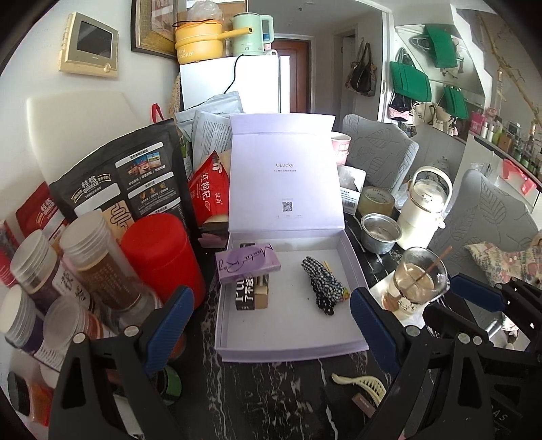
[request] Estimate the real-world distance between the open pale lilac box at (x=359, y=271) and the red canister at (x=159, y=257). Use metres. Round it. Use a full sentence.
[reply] The real-world distance between the open pale lilac box at (x=359, y=271) and the red canister at (x=159, y=257) is approximately 0.30 metres.
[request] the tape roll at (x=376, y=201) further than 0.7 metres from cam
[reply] Nope.
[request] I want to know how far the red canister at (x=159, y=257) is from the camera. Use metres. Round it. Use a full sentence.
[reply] From the lens, the red canister at (x=159, y=257) is about 0.23 metres away.
